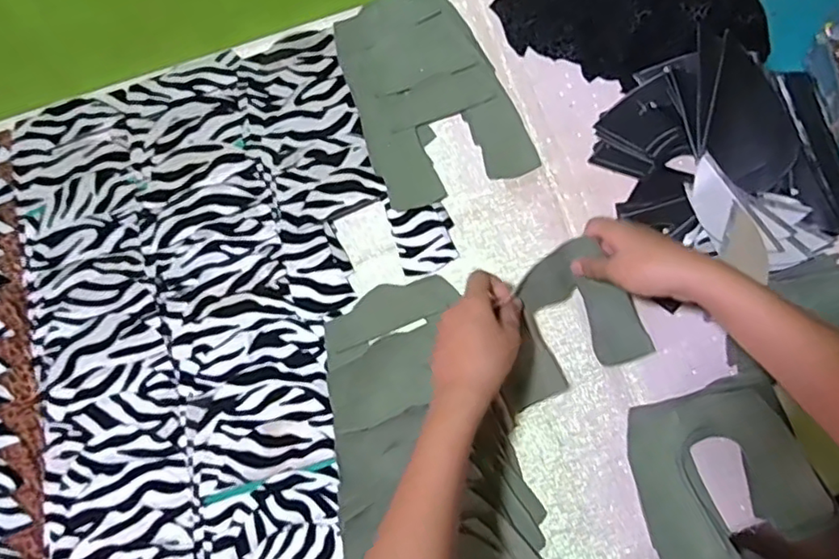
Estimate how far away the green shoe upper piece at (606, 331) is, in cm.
54.0
